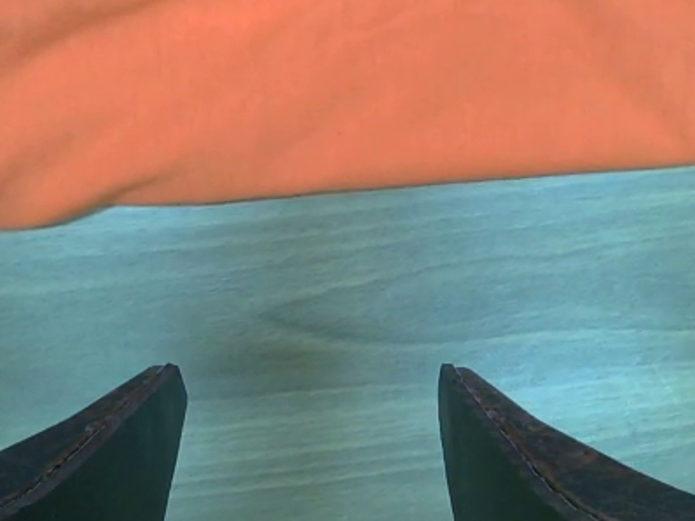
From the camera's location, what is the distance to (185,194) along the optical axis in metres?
0.200

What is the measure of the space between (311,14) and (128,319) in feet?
0.340

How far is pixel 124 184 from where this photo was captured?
0.636 feet

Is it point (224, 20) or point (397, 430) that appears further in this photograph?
point (397, 430)

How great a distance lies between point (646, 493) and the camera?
76 millimetres

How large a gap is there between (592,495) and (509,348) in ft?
0.475

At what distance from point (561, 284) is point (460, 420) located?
0.105 meters

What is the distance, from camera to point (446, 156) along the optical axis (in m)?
0.204

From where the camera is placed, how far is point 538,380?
8.71 inches

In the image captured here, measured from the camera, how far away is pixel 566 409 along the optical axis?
0.223 meters

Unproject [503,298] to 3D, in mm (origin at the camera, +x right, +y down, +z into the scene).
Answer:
(50, 12, 218)

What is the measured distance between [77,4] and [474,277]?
0.446ft

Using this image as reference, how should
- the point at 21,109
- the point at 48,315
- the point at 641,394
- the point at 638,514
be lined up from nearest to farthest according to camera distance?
the point at 638,514
the point at 21,109
the point at 48,315
the point at 641,394

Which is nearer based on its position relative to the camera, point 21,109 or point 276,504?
point 21,109

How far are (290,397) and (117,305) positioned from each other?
6.0cm

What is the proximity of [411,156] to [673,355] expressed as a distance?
0.363ft

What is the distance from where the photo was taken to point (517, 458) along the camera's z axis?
3.57 inches

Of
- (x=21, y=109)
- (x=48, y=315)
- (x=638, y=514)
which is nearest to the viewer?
(x=638, y=514)

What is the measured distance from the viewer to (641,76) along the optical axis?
20.5 cm

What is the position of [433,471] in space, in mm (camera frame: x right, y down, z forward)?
(28, 69, 220)

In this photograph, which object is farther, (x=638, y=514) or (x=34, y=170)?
(x=34, y=170)

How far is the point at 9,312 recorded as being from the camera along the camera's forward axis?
8.01 inches

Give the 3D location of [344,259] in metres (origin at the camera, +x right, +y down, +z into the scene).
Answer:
(-0.001, 0.000, 0.212)
